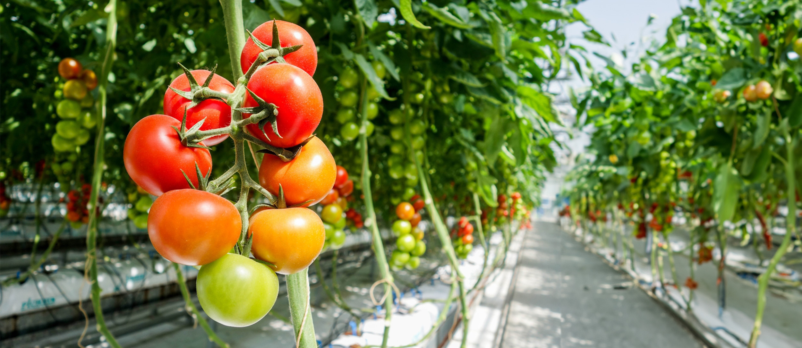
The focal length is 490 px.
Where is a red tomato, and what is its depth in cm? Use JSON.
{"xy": [193, 226], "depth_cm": 32.2}
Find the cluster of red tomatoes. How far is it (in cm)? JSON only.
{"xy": [217, 216], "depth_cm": 32.9}
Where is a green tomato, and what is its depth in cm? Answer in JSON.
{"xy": [236, 290], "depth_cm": 34.0}
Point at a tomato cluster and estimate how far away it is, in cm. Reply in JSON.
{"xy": [407, 237], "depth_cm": 158.0}
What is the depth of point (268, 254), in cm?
35.8
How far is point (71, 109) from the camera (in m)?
1.024
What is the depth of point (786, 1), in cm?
208.3
